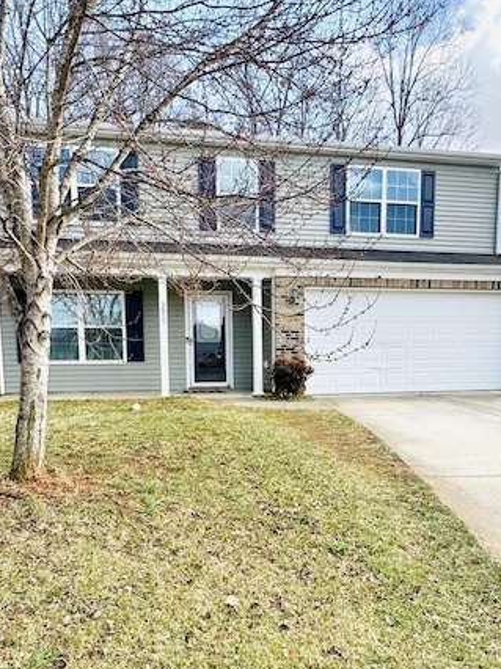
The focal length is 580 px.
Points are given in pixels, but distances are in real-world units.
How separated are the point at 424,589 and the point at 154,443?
366cm

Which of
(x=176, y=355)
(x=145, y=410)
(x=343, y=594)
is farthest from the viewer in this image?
(x=176, y=355)

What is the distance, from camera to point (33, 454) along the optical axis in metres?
4.77

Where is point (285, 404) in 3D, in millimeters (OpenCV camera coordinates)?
(633, 1367, 10542)

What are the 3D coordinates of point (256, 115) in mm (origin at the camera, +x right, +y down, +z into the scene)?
(38, -1427, 4231)

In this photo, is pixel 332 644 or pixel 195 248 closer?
pixel 332 644

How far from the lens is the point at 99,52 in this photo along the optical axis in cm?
466

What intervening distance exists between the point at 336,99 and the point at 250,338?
904 centimetres

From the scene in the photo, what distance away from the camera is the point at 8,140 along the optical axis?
3798 mm

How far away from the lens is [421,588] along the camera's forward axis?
11.4ft

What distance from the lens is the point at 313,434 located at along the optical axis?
290 inches

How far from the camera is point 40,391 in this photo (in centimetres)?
474

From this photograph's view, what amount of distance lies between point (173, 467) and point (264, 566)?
6.62 feet

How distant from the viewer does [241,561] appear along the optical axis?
371 centimetres

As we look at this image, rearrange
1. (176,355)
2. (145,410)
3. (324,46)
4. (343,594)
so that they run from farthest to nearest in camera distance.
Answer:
(176,355) > (145,410) > (324,46) > (343,594)

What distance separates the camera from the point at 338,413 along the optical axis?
908 centimetres

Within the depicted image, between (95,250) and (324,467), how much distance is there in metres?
3.11

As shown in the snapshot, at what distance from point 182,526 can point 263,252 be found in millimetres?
2626

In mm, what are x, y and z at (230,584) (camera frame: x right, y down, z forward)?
(-128, 1596, 3418)

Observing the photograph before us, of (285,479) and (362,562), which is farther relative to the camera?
(285,479)

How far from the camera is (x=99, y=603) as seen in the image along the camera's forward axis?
3114 millimetres

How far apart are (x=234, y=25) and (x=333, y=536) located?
363cm

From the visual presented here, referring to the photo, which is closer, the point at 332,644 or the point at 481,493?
the point at 332,644
